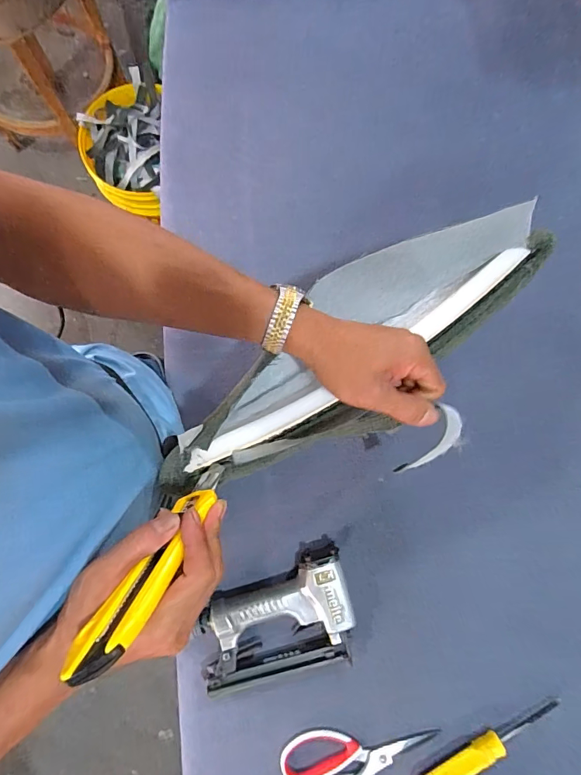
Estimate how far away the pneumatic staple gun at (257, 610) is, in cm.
49.7
